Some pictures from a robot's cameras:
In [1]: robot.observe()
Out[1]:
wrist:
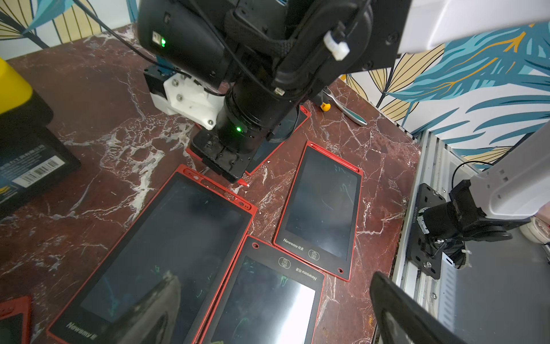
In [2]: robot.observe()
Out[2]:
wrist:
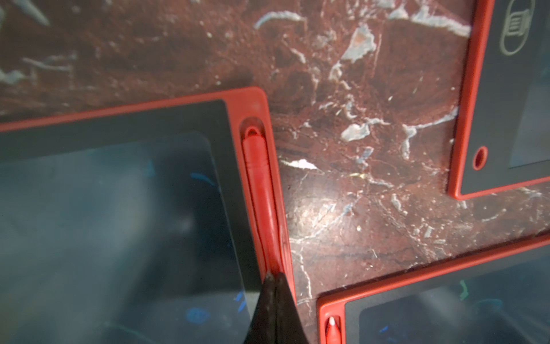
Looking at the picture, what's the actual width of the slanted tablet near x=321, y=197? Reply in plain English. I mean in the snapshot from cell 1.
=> 5.7 in or so.
